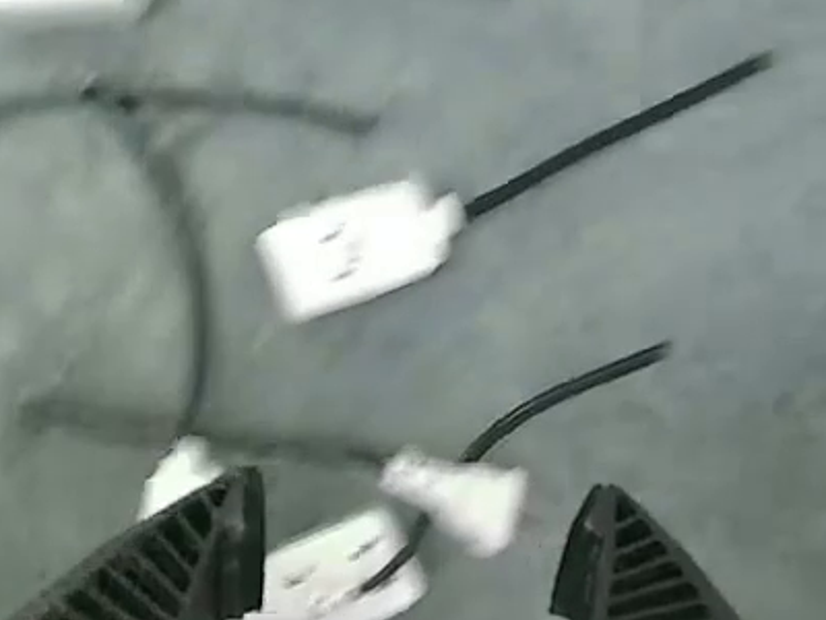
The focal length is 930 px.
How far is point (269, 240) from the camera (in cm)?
27.6
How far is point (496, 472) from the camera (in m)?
0.29
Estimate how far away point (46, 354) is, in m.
0.29
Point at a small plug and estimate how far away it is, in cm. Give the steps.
Location: (471, 503)
Edge pixels: (386, 493), (520, 516)
Apparent size = sqrt((520 - 386)^2 + (516 - 493)^2) = 136 px
True size ≈ 4.3 cm
Distance = focal length * true size / apparent size = 930 * 4.3 / 136 = 29.4 cm
